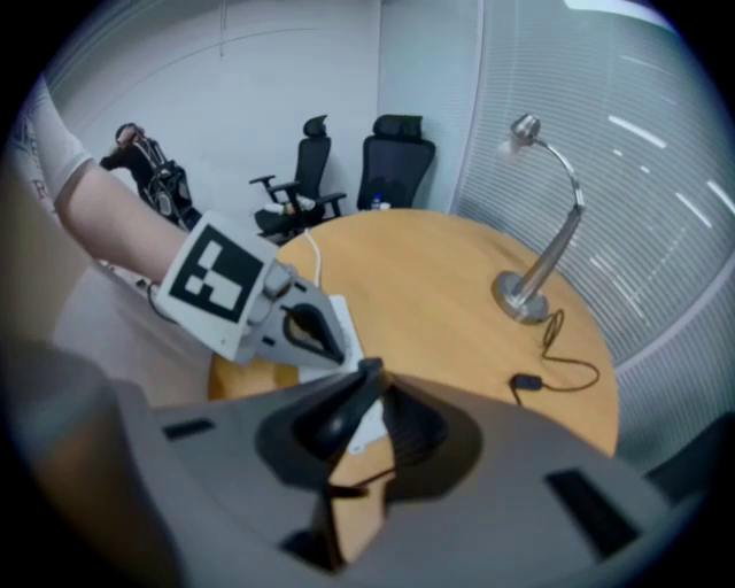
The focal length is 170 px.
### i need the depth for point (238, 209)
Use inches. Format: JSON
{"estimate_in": 58.3}

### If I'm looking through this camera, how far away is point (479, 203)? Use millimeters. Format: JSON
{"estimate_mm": 718}

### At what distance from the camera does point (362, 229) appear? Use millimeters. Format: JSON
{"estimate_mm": 526}

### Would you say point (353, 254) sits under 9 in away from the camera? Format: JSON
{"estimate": false}

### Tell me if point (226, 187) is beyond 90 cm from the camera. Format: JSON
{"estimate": true}

